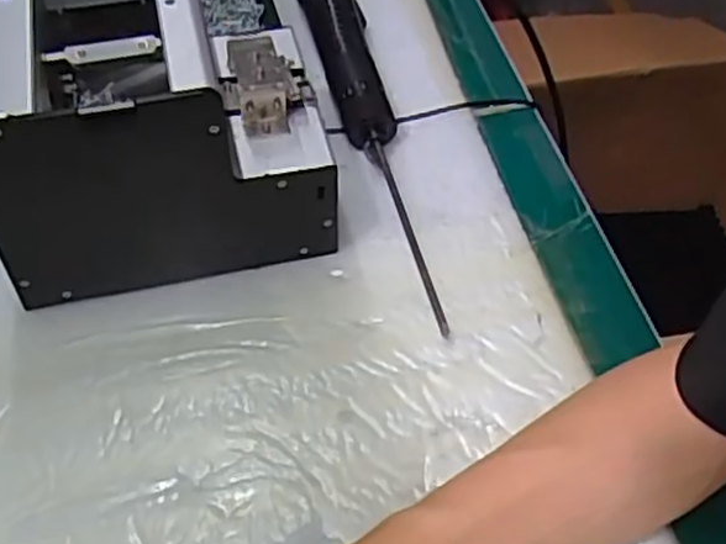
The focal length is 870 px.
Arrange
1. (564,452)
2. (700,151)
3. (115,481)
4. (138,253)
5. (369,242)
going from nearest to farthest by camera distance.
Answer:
1. (564,452)
2. (115,481)
3. (138,253)
4. (369,242)
5. (700,151)

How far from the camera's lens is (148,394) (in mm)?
461

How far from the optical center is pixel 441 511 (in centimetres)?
37.1

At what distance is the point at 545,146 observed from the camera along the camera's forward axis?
58.3 cm

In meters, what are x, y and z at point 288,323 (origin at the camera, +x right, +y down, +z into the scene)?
(-0.041, 0.028, 0.488)

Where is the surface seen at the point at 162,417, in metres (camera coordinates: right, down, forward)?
(-0.103, 0.075, 0.454)

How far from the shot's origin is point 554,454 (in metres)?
0.38

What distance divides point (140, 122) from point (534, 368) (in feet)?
0.78

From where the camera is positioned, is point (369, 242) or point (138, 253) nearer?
point (138, 253)

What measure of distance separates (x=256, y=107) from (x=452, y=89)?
0.589 ft

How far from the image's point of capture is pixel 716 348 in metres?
0.39

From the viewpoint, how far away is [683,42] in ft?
3.90

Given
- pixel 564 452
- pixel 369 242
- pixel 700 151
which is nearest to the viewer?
pixel 564 452

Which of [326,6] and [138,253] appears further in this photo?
[326,6]

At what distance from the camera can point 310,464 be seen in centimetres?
43.7

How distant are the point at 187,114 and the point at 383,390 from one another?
0.17 metres

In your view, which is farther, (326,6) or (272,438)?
(326,6)

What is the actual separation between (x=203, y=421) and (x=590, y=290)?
0.23 metres

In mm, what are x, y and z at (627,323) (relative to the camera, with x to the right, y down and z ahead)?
(151, 29, 498)

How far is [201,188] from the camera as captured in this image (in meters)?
0.45

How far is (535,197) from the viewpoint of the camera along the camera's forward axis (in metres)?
0.55

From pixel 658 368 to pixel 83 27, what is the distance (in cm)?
35.8

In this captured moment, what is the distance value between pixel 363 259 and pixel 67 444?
19.1 cm
